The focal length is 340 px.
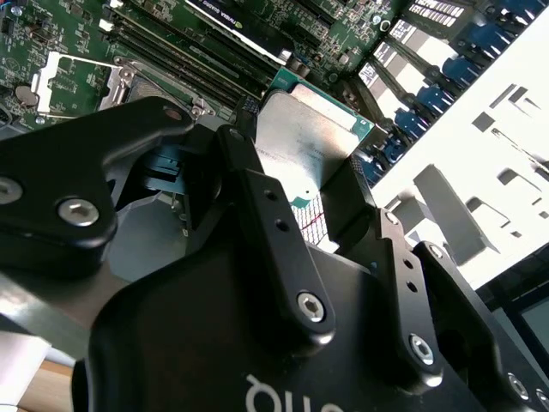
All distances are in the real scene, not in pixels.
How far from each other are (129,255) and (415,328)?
300mm

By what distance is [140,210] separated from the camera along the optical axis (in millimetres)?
373

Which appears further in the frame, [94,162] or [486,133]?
[486,133]

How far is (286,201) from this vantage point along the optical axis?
0.306 ft

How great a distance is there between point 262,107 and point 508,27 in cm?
15.3

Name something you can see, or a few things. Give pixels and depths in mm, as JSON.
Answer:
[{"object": "cpu", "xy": [309, 141], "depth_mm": 147}]

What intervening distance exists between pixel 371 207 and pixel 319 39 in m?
0.22

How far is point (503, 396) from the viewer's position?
0.08m

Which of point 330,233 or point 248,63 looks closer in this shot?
point 330,233

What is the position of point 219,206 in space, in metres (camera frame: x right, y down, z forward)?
(-0.015, 0.000, 0.099)

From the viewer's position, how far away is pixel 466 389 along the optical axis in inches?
3.20

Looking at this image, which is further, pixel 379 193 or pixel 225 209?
pixel 379 193

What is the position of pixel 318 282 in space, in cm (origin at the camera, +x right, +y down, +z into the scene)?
(1.0, 1.7, 7.4)

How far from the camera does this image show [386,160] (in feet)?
0.78

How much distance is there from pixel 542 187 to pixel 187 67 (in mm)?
423

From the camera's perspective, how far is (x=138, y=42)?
0.30 meters

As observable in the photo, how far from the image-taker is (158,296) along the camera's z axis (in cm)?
6.2

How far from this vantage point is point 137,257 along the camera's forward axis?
32.9cm
